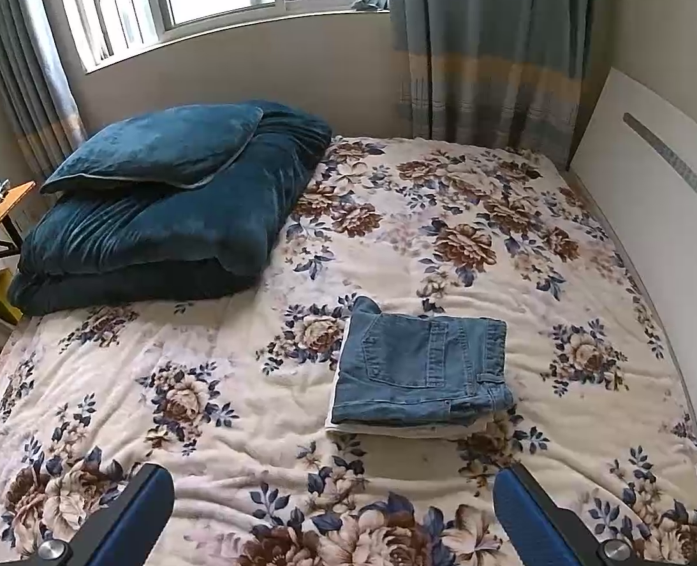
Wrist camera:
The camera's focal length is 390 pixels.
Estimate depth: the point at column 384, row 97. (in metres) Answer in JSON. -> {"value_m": 1.475}
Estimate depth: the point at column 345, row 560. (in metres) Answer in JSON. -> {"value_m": 0.460}
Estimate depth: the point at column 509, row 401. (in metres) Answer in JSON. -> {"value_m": 0.537}
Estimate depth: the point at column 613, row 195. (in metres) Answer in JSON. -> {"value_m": 1.082}
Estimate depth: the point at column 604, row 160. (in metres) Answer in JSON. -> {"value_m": 1.142}
